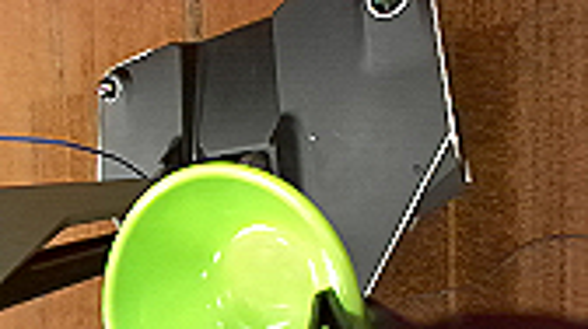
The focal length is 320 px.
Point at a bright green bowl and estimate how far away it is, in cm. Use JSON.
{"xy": [229, 253], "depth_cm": 17.3}
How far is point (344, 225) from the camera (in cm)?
40.7
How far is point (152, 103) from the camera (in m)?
0.585
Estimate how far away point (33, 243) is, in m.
0.234
